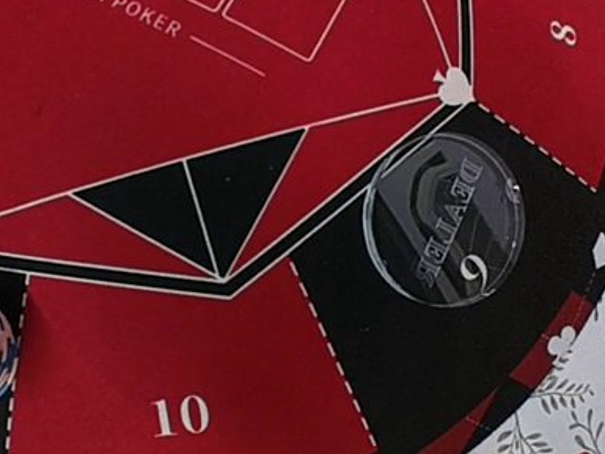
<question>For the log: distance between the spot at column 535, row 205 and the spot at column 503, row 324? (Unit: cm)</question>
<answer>about 4.7 cm</answer>
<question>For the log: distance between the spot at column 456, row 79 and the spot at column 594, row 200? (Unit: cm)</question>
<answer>about 7.8 cm</answer>
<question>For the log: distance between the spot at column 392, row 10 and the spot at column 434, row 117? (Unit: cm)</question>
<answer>about 4.3 cm</answer>
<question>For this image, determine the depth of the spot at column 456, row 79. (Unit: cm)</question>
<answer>about 19.0 cm</answer>
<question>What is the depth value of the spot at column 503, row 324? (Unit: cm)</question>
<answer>about 19.1 cm</answer>
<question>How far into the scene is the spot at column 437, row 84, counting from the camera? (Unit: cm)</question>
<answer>about 18.9 cm</answer>
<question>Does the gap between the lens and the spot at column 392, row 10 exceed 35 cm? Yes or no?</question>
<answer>no</answer>
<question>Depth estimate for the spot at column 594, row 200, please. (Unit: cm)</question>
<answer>about 20.1 cm</answer>
